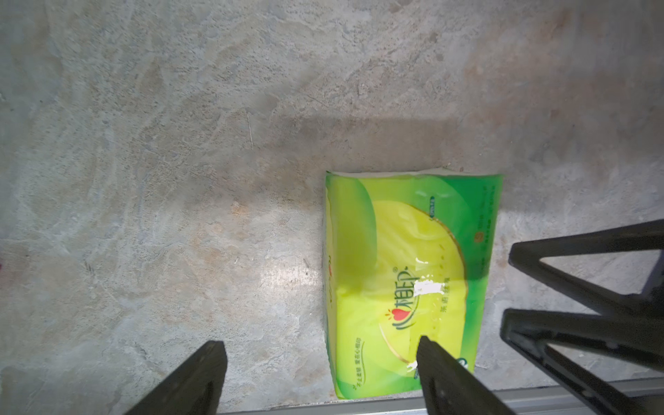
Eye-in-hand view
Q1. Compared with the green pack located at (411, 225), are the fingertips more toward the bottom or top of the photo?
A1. bottom

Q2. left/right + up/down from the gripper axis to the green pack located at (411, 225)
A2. 47 millimeters to the right, then 29 millimeters up

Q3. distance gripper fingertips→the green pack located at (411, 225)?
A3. 71 millimeters

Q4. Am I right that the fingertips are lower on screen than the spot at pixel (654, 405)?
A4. no

